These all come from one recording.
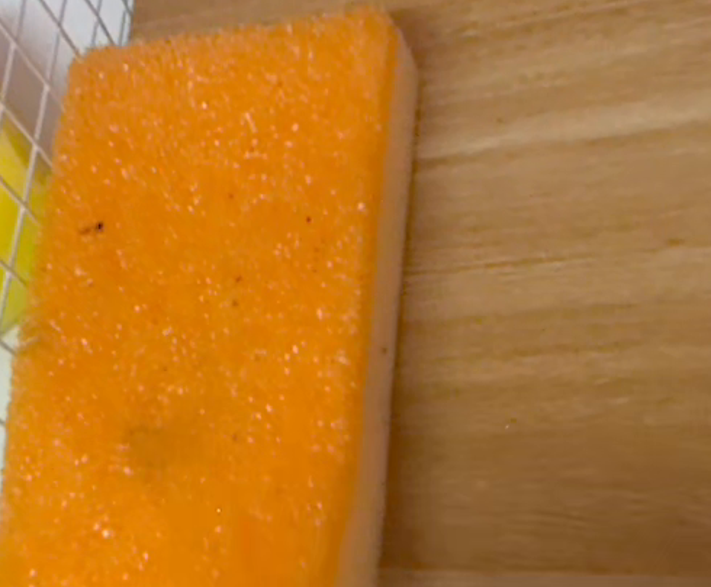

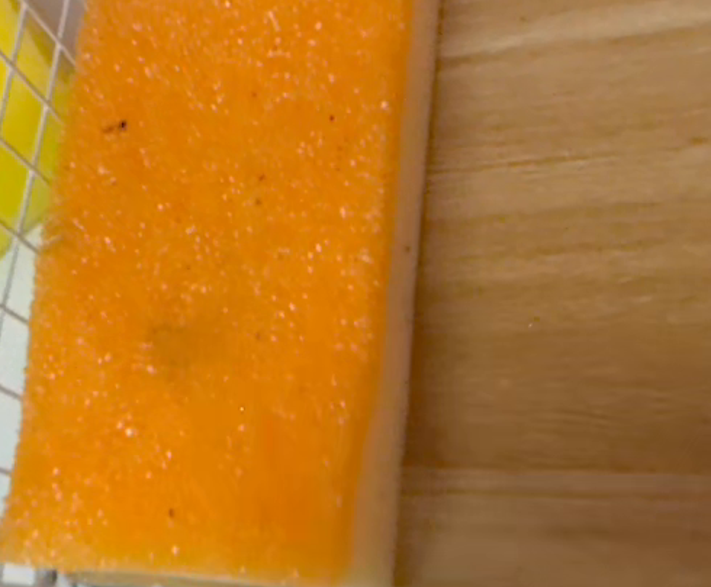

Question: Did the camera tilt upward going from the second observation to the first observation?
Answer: yes

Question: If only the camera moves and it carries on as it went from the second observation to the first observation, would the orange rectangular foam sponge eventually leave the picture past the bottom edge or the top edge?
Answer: the bottom edge

